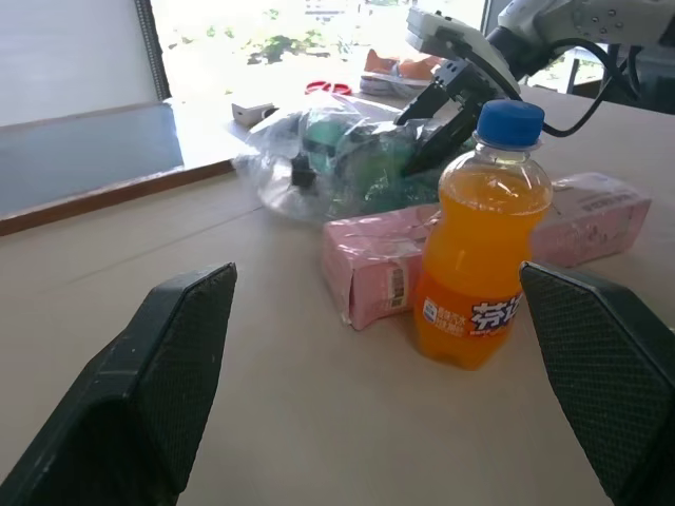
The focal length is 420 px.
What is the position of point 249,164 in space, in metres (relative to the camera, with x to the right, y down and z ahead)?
(-0.082, -0.082, 0.381)

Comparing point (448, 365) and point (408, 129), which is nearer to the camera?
point (448, 365)

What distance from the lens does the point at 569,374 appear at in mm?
81

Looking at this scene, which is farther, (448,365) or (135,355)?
(448,365)

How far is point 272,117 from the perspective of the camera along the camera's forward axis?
0.38 meters

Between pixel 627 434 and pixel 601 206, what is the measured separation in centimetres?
28.4

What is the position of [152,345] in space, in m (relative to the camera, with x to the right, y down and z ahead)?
(-0.028, 0.014, 0.062)

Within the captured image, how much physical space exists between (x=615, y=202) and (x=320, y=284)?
0.22 metres

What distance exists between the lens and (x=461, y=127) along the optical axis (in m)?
0.31

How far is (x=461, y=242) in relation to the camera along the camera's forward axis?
0.20 m

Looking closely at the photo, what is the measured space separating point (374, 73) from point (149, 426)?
0.71 meters

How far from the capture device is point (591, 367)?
0.07m

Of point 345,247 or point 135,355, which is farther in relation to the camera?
point 345,247

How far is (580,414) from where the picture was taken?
7.7cm

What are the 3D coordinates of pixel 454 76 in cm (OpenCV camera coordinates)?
(8.4, -12.9, 30.0)

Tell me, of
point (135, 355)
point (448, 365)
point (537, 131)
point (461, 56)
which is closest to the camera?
point (135, 355)

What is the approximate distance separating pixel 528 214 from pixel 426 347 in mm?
101

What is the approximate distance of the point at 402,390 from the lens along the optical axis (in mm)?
219

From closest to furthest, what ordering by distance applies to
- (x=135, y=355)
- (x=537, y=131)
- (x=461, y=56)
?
(x=135, y=355) < (x=537, y=131) < (x=461, y=56)

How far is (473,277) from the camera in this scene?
199 mm

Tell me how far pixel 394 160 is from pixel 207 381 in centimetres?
27.4

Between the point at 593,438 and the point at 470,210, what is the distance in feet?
0.41

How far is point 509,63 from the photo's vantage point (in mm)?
336
